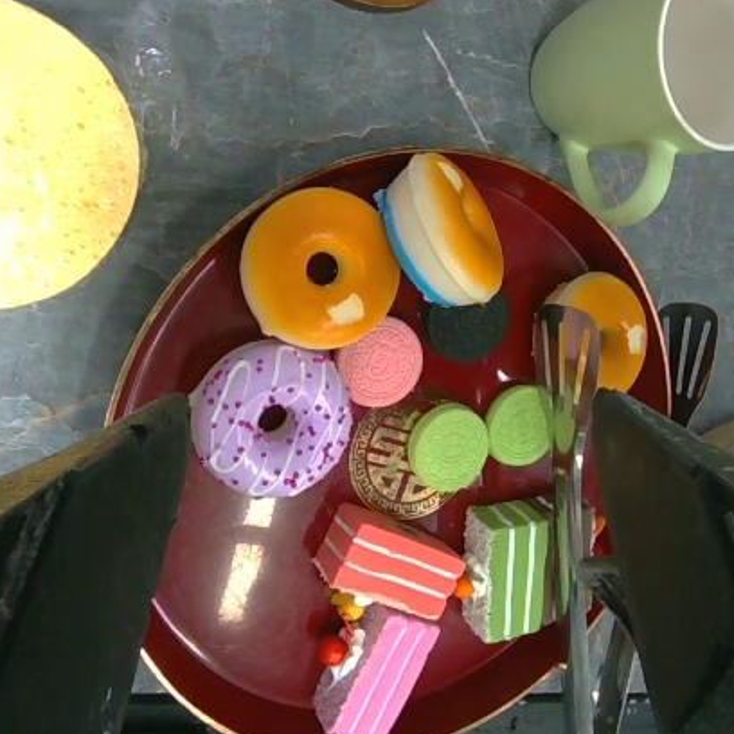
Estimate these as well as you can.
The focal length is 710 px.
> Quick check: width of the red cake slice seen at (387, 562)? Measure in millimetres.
about 38 millimetres
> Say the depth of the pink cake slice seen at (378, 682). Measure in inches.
about 13.3 inches
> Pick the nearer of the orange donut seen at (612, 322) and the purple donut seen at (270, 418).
the purple donut
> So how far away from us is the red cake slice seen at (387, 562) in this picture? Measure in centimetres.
about 33.1 centimetres
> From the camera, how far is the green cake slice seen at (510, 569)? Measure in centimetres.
about 36.1 centimetres
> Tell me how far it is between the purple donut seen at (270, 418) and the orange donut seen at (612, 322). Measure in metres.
about 0.179 metres
